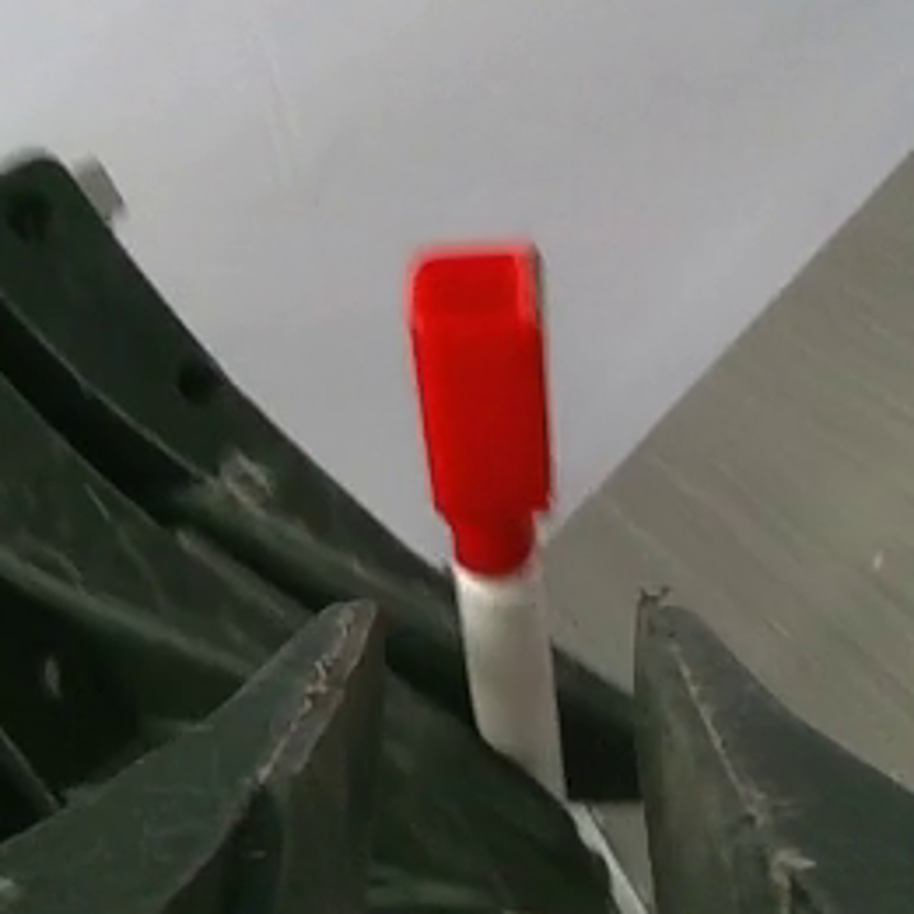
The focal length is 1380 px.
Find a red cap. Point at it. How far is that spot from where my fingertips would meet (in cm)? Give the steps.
Where the fingertips would meet: at (496, 622), depth ≈ 14.9 cm
Red cap: at (478, 299), depth ≈ 12.3 cm
Ahead = object depth − fingertip depth = 12.3 − 14.9 = -2.6 cm
Right of the fingertips ≈ -0.1 cm
Down from the fingertips ≈ -3.2 cm
Straight-line distance = √(ahead² + right² + down²) = √((-2.6)² + (-0.1)² + (-3.2)²) = 4.1 cm
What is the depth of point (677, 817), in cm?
11.4
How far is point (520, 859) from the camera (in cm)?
16.1
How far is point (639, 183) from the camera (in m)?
0.791
